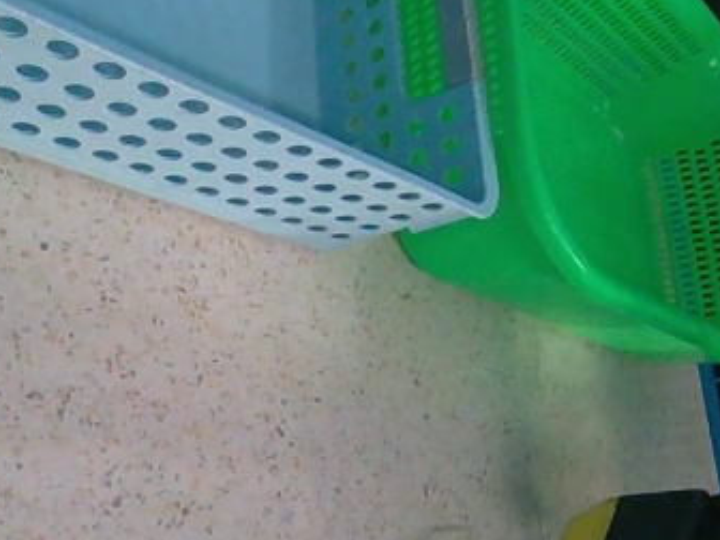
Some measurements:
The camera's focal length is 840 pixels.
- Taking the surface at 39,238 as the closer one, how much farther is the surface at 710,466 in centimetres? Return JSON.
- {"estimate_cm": 41.6}
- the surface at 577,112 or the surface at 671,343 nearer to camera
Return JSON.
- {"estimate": "surface at 671,343"}
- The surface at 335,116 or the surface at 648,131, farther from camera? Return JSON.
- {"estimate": "surface at 648,131"}
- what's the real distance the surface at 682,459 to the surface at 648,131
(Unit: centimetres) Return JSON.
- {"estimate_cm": 25.2}
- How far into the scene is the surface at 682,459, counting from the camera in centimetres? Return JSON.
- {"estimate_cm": 64.6}
